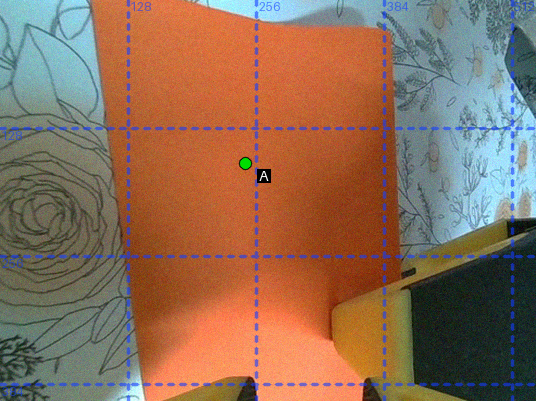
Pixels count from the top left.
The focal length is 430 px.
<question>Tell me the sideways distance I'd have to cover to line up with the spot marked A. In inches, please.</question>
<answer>left by 0.7</answer>
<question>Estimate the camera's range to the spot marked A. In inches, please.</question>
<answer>4.6</answer>
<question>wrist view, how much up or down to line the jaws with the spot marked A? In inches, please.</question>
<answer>up by 1.6</answer>
